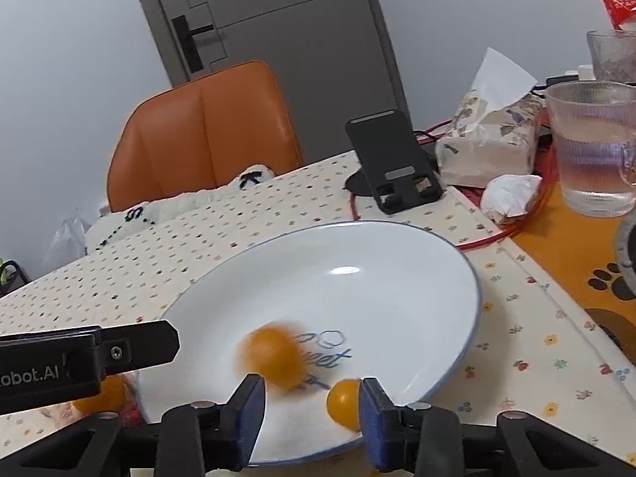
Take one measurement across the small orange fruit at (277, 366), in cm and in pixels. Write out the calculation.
Physical span ≈ 3.9 cm
Endpoints: (256, 330), (291, 389)
Apparent span = √((291 - 256)² + (389 - 330)²) = 69 px
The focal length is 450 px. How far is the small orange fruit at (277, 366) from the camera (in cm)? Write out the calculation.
Depth = focal length × physical span / apparent span = 450 × 3.9 / 69 = 25.4 cm
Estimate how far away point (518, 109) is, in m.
0.364
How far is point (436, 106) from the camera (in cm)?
147.7
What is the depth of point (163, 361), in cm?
17.4
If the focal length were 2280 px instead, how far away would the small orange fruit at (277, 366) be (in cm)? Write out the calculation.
Depth = focal length × physical span / apparent span = 2280 × 3.9 / 69 = 128.9 cm
